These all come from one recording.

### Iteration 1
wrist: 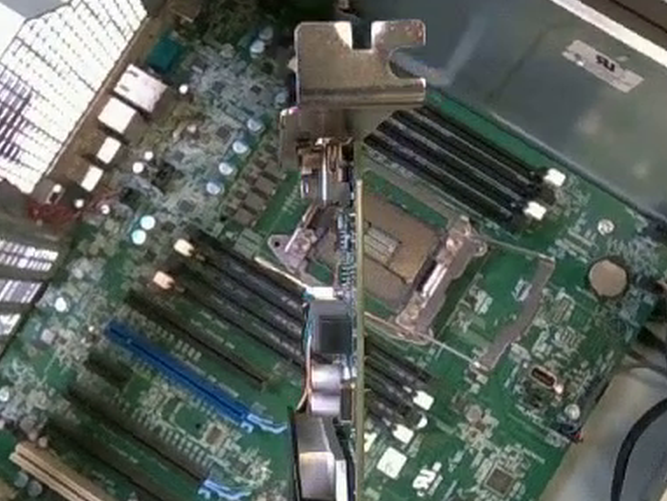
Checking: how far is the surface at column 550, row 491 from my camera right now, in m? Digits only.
0.373
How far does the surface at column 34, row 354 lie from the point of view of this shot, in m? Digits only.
0.367
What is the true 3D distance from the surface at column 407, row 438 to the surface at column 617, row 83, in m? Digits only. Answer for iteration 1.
0.189
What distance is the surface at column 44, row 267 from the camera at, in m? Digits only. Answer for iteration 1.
0.351

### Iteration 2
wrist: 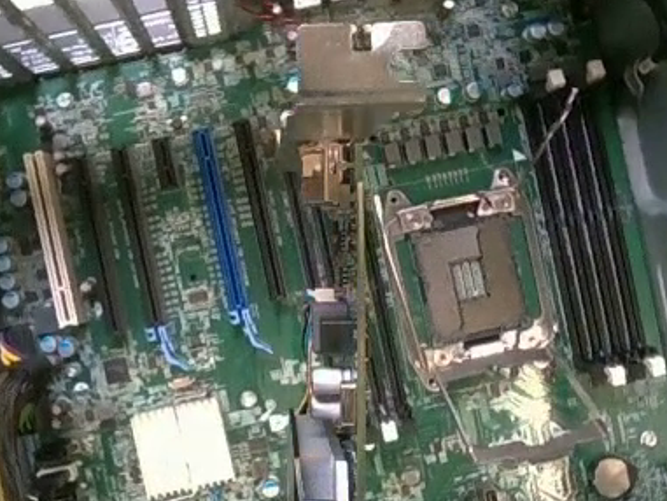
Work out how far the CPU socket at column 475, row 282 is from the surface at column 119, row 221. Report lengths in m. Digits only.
0.180

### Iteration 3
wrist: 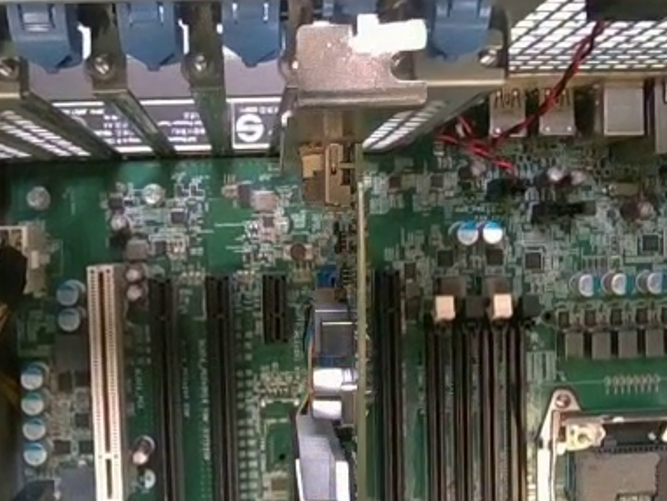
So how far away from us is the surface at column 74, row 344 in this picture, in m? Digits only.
0.239
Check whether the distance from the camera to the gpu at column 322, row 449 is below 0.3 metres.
yes
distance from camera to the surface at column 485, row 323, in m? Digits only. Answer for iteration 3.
0.259

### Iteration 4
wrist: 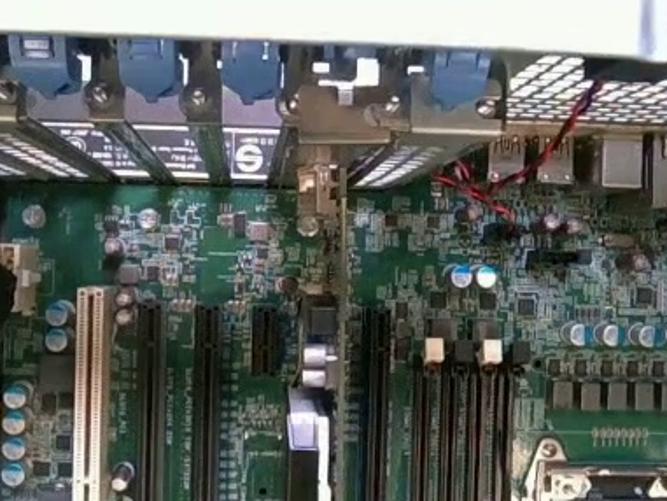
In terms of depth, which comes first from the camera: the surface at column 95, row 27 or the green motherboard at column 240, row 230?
surface at column 95, row 27

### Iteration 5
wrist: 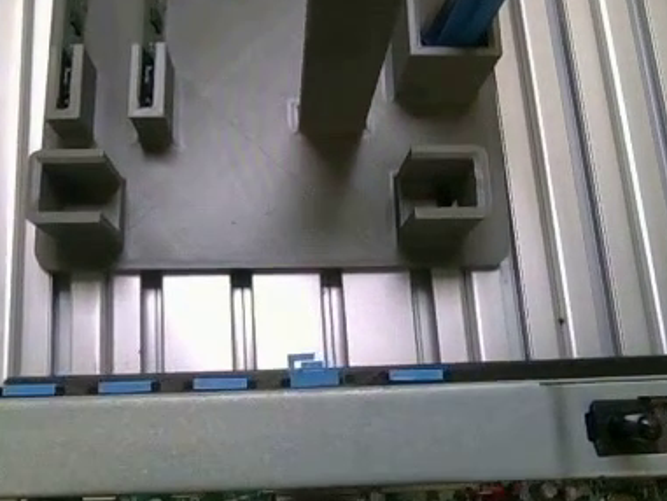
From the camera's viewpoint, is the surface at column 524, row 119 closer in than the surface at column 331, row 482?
no
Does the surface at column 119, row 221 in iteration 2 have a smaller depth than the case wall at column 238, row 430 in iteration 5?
no
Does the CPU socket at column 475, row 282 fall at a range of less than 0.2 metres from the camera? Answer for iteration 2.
no
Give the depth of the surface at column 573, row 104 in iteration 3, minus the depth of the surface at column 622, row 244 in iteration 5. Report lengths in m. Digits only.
-0.068
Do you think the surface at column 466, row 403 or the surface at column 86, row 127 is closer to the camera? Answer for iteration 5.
surface at column 466, row 403
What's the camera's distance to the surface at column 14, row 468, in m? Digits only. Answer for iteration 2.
0.254
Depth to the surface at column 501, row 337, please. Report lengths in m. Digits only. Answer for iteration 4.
0.264
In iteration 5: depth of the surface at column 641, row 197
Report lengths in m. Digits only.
0.327
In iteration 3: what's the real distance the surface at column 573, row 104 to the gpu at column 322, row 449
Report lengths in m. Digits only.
0.171
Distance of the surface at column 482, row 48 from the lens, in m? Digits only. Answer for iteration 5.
0.288
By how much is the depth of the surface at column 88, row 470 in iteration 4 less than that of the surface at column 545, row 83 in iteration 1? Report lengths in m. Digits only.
0.084
